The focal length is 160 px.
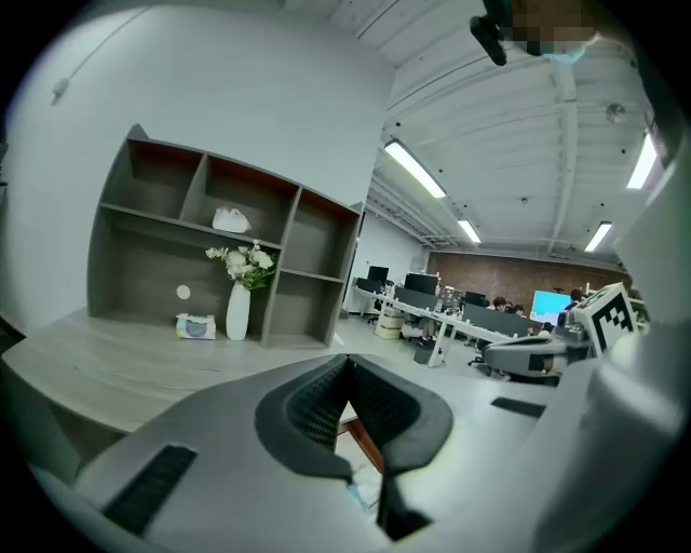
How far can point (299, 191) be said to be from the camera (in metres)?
0.477

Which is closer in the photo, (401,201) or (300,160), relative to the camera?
(300,160)

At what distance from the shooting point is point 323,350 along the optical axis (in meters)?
0.583

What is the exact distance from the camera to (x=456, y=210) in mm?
3040

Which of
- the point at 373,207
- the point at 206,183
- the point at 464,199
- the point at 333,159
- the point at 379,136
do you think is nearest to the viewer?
the point at 206,183

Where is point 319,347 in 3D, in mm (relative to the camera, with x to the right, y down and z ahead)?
(-111, 275, 604)

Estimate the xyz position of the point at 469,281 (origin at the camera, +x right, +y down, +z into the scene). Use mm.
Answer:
(3920, 134, 4547)

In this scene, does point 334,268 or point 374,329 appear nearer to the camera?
point 334,268

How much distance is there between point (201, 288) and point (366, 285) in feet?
10.805

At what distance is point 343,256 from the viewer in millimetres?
658

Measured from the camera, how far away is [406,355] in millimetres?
2379

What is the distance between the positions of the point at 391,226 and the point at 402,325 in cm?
284.1

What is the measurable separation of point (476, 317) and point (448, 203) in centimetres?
235.1

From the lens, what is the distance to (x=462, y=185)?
7.291 feet

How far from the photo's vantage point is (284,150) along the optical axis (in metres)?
0.518

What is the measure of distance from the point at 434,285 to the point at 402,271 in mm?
2662

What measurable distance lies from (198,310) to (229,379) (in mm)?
318

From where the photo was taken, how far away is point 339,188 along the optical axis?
681 mm

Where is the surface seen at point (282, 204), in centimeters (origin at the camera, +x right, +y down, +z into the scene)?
(-24.4, -27.3, 55.8)

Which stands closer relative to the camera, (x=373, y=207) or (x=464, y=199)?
(x=464, y=199)

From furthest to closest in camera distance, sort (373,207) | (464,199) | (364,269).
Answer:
(364,269) → (373,207) → (464,199)

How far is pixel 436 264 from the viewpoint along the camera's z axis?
17.621ft

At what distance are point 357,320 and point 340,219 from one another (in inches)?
138.24
